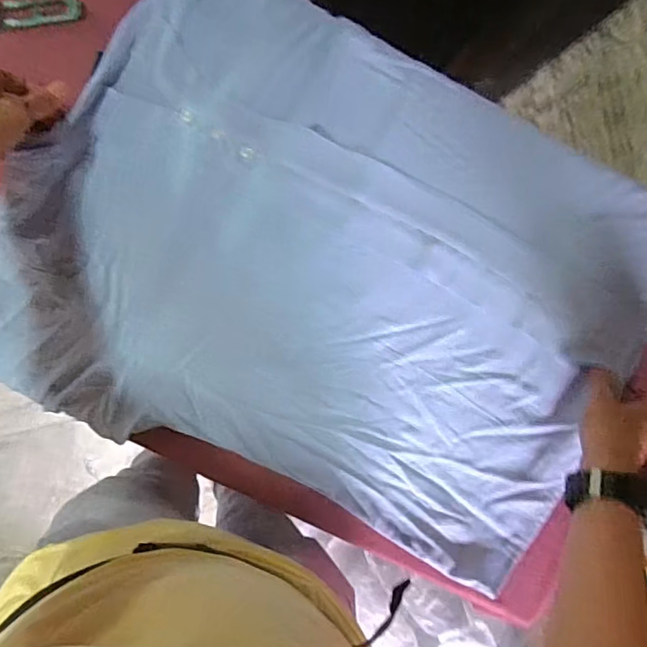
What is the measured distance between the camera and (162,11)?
1.655ft

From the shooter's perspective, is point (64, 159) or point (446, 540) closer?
point (64, 159)

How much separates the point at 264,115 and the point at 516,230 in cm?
27.2

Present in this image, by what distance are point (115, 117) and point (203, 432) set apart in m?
0.313

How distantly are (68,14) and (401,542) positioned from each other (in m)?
0.606

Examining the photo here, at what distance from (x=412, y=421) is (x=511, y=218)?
0.226 metres

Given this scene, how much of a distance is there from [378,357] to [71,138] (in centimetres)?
35.9

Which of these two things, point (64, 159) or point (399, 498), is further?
point (399, 498)

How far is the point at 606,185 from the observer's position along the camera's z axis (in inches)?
22.01

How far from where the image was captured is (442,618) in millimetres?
970

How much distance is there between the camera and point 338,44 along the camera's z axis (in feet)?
1.737

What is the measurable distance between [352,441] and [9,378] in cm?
34.3

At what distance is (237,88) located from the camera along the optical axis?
522 millimetres

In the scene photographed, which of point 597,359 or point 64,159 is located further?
point 597,359

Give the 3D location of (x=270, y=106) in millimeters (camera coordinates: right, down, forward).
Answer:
(-51, -209, 528)

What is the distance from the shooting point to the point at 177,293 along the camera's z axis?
1.734 feet

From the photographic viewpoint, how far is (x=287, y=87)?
1.730 feet

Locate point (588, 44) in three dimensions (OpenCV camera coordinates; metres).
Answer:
(0.403, -0.423, 0.856)

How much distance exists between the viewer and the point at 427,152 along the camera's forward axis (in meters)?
0.542

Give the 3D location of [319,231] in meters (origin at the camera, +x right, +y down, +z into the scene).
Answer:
(-0.004, -0.091, 0.538)

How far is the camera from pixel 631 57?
789mm
